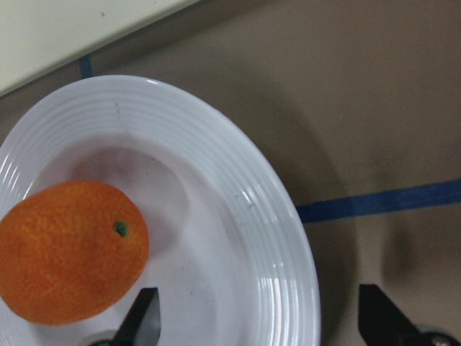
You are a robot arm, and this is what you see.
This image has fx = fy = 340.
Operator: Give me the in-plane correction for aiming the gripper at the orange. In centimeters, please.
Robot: 8.2 centimetres to the left, then 2.8 centimetres up
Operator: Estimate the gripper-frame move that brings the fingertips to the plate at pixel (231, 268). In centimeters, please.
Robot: 1.2 centimetres to the left, then 0.7 centimetres up, then 1.4 centimetres forward
